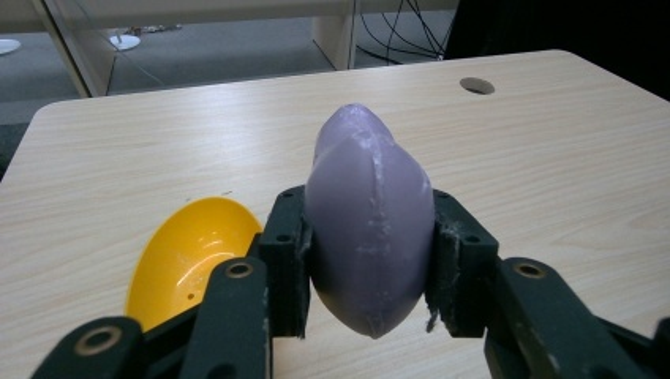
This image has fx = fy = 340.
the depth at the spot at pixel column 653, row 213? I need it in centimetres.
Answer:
32.8
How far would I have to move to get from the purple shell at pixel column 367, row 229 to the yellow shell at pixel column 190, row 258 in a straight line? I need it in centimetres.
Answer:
18.7
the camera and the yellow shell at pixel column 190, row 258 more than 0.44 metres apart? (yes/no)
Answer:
no
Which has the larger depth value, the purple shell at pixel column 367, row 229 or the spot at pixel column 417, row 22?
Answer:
spot at pixel column 417, row 22
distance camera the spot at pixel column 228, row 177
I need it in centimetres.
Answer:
32.8
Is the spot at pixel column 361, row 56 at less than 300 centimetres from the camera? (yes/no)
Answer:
yes
